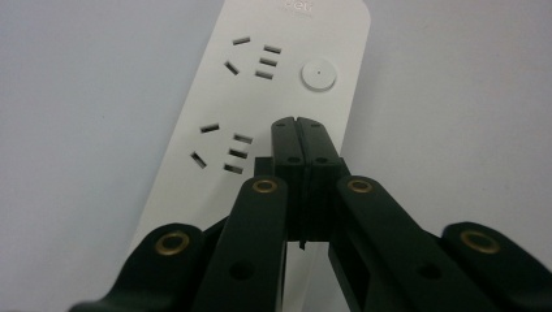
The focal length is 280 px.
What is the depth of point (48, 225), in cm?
13.5
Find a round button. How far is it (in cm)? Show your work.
Pixel: (319, 74)
Opposite edges: (304, 68), (334, 83)
Size in the image = √((334 - 304)² + (83 - 68)²) = 34 px
True size ≈ 1.4 cm
Depth = focal length × true size / size in the image = 280 × 1.4 / 34 = 11.5 cm
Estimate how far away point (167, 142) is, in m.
0.144
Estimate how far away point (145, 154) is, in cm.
14.2
